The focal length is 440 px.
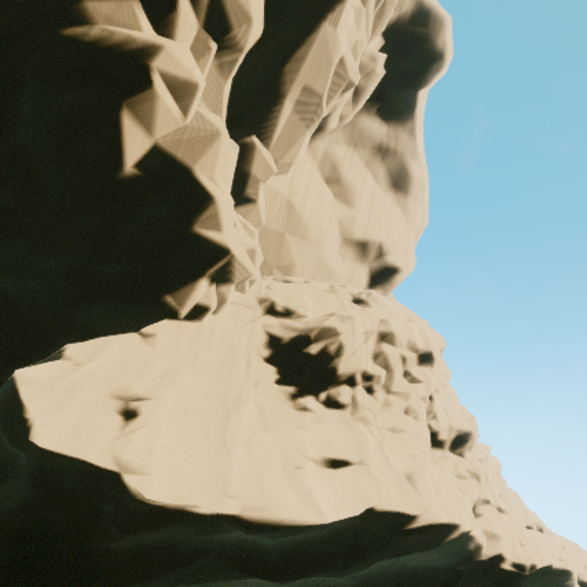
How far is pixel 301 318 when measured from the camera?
14.6 metres

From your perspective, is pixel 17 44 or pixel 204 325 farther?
pixel 204 325

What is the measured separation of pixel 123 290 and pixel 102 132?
3.71 m

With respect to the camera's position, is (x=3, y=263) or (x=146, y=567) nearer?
(x=146, y=567)

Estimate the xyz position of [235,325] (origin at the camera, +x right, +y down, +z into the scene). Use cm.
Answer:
(-176, 95, 1325)

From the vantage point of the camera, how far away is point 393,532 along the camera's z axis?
8.18m

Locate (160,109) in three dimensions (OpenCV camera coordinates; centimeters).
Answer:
(-310, -427, 1002)

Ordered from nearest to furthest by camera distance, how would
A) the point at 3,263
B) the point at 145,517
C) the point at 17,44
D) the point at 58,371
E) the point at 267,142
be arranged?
the point at 145,517
the point at 58,371
the point at 17,44
the point at 3,263
the point at 267,142

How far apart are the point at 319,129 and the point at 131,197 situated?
46.0 feet

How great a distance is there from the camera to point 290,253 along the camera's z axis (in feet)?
67.8

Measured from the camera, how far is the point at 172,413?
7.49 meters

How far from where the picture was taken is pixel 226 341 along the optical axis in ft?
40.1

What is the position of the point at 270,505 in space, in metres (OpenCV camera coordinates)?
(-0.32, 2.86, 5.98)

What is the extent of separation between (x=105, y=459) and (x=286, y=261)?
15321mm

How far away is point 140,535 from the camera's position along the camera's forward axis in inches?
238

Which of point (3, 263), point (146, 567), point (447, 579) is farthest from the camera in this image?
point (447, 579)

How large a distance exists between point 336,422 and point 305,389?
56.4 inches

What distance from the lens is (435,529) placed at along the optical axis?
847cm

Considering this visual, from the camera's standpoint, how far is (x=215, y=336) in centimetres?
1196

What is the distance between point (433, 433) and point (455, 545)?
2.76 meters

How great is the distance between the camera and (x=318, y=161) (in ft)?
75.8

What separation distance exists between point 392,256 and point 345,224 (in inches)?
183

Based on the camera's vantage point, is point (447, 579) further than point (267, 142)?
No
